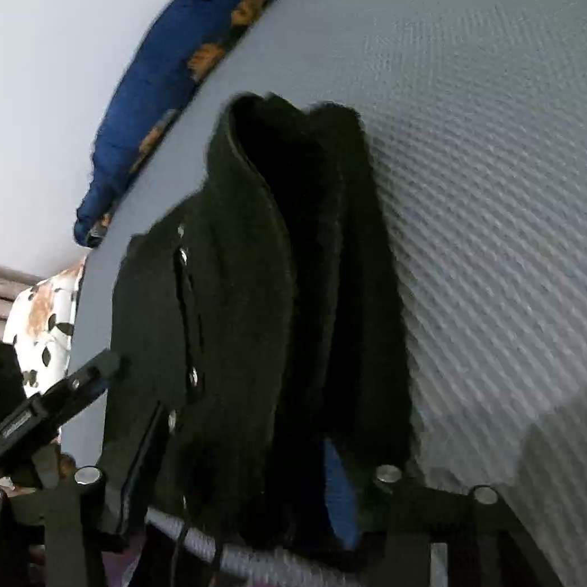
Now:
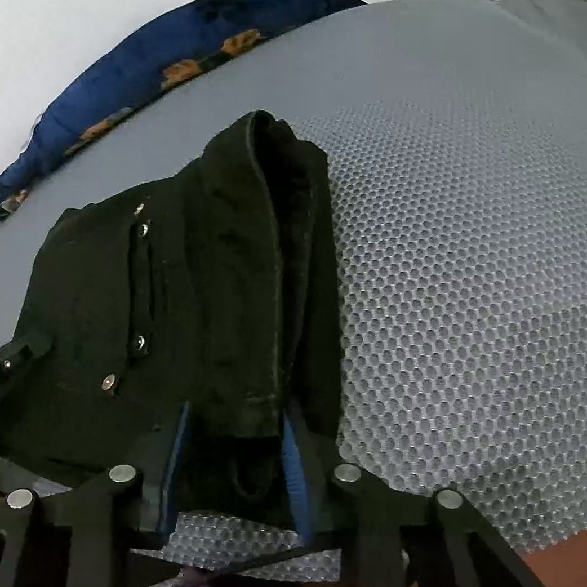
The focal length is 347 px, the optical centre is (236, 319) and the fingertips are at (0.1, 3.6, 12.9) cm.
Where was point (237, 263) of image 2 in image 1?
[252, 276]
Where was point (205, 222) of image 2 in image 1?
[224, 237]
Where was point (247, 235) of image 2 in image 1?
[254, 244]
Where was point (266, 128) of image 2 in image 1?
[254, 114]
